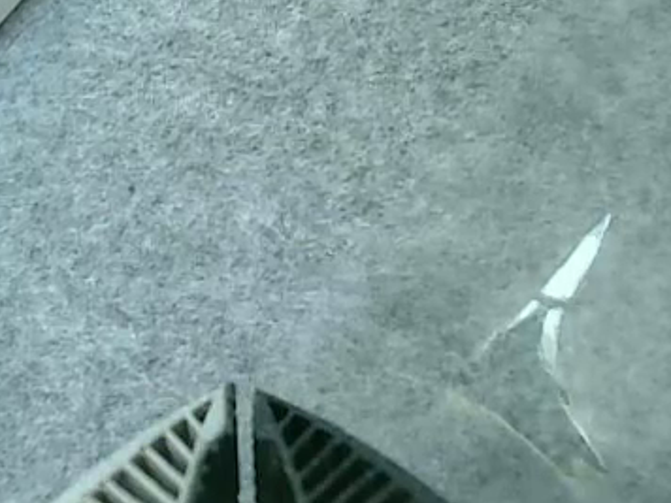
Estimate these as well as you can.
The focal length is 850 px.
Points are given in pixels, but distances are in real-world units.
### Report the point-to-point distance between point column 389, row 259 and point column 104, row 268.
0.073m.

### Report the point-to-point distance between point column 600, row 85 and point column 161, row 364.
0.122m.

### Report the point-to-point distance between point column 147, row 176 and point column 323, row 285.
0.061m.

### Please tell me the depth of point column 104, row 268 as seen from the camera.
0.213m.

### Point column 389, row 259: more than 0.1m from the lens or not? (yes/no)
Yes.

